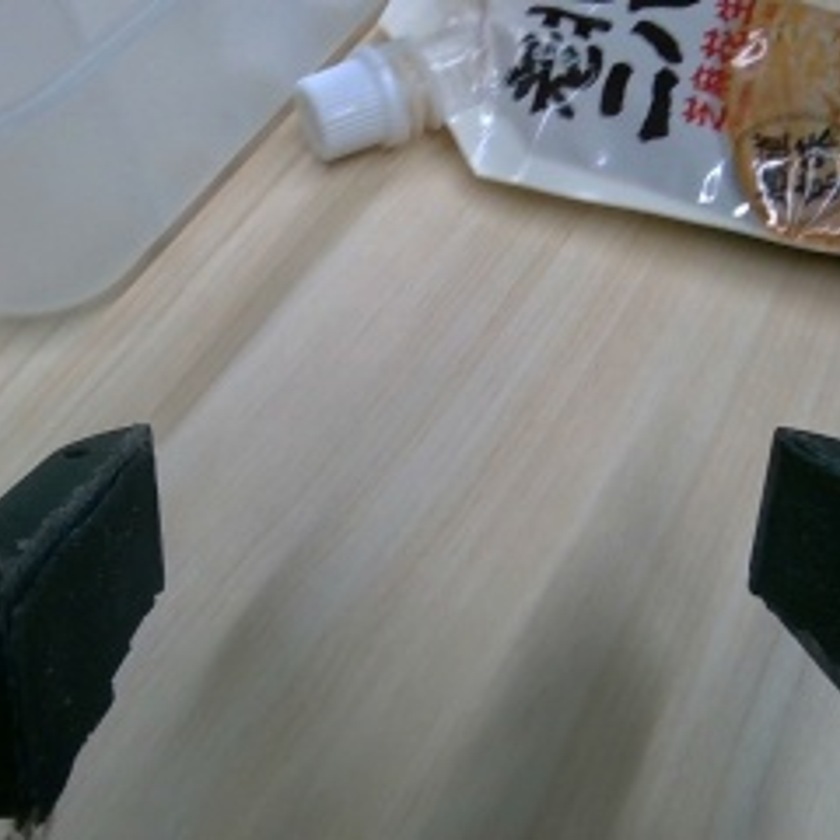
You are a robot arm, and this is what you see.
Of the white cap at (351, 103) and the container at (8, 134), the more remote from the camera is the white cap.
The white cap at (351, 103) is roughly 2 cm across.
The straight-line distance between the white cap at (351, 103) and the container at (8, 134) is 7 cm.
